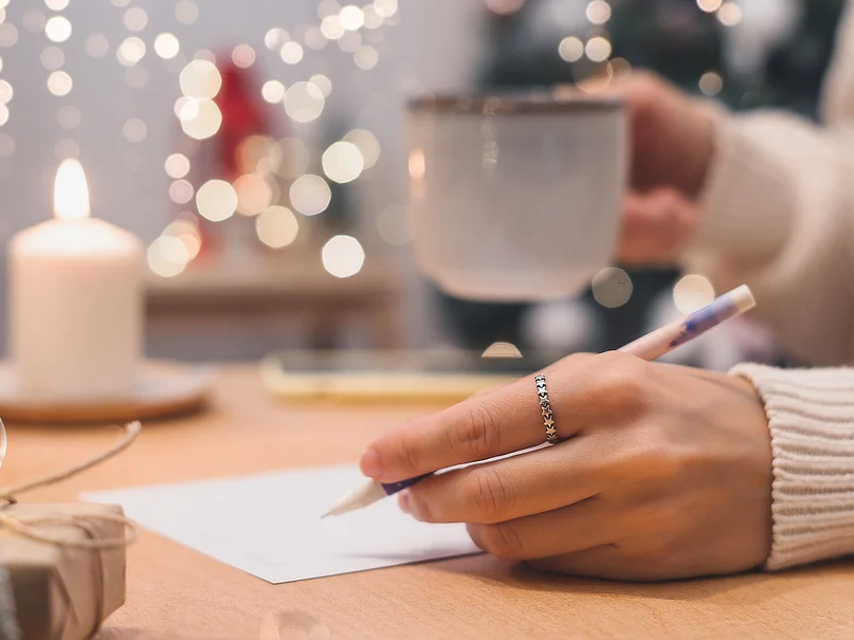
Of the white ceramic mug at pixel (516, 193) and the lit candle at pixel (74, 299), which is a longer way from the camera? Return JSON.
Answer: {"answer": "lit candle"}
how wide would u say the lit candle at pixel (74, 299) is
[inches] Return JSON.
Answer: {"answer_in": 2.5}
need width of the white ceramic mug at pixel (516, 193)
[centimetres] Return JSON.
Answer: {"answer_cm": 9.2}
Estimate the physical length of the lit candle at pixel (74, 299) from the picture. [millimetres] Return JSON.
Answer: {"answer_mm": 119}
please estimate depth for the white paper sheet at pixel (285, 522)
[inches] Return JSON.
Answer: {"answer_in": 27.2}
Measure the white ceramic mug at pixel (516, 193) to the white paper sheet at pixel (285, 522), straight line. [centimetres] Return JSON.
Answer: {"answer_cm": 17.8}
